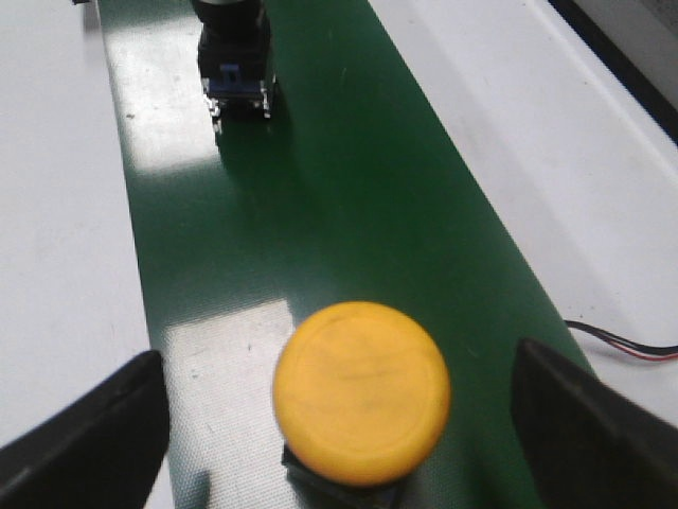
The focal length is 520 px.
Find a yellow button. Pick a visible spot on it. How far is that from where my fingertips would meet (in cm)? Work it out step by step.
Where the fingertips would meet: pixel (349, 385), depth ≈ 11.7 cm
Yellow button: pixel (363, 391), depth ≈ 11.3 cm
Ahead = object depth − fingertip depth = 11.3 − 11.7 = -0.4 cm
Right of the fingertips ≈ 0.3 cm
Down from the fingertips ≈ 0.0 cm
Distance = √(ahead² + right² + down²) = √((-0.4)² + 0.3² + 0.0²) = 0.5 cm
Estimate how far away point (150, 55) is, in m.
0.267
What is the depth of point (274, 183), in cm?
22.5
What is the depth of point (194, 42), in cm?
27.3
